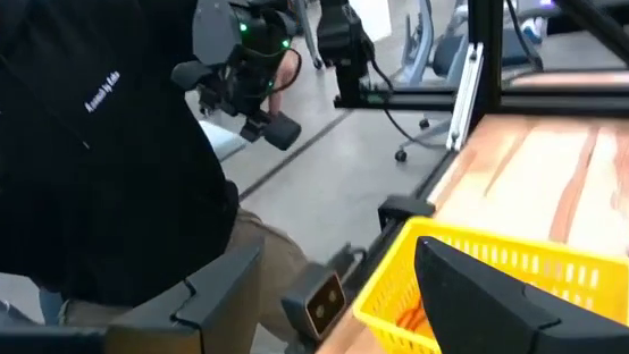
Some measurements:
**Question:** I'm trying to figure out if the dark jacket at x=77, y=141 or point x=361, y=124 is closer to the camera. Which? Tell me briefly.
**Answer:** Should be the dark jacket at x=77, y=141.

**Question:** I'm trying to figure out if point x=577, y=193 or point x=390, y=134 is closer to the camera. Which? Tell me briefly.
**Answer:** Should be point x=577, y=193.

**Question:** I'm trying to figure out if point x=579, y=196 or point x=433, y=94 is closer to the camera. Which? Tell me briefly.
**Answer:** Should be point x=579, y=196.

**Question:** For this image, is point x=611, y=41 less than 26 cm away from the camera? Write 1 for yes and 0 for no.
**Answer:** 0

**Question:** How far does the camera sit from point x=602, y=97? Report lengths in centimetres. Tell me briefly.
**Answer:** I'd estimate 50.3 cm.

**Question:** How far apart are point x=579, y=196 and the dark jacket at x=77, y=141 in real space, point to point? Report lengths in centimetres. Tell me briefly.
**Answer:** My estimate is 54.6 cm.

